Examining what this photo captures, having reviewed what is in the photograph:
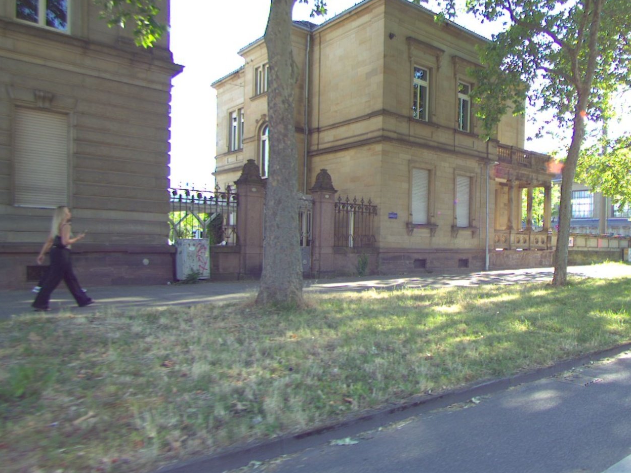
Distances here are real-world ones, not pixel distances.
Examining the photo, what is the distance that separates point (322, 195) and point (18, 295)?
28.3 feet

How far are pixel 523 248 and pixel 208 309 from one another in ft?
60.0

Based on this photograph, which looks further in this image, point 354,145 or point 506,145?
point 506,145

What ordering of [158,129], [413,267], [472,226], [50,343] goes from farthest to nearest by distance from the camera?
[472,226] > [413,267] > [158,129] > [50,343]

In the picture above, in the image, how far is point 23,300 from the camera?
9650mm

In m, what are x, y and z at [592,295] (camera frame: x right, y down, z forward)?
(6.94, 1.42, 11.87)

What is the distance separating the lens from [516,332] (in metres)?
7.40

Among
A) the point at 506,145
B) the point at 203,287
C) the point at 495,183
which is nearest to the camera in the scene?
the point at 203,287

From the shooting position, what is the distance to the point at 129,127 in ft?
42.4

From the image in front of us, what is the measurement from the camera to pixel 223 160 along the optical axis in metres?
28.3

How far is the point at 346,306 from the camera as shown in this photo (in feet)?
29.4

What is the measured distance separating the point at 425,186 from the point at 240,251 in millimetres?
8116

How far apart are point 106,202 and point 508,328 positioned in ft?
31.6

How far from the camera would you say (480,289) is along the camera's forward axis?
12357 mm

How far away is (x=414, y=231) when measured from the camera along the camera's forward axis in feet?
60.9

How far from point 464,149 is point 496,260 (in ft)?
16.6

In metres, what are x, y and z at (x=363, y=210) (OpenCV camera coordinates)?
(1.80, -0.91, 18.35)

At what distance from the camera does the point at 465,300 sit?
408 inches

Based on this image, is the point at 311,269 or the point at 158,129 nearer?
the point at 158,129

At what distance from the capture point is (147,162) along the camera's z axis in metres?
13.1

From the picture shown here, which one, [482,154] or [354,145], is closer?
[354,145]

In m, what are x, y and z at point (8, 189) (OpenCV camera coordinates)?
(-6.46, -0.94, 11.53)

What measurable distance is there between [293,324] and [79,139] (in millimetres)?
7919
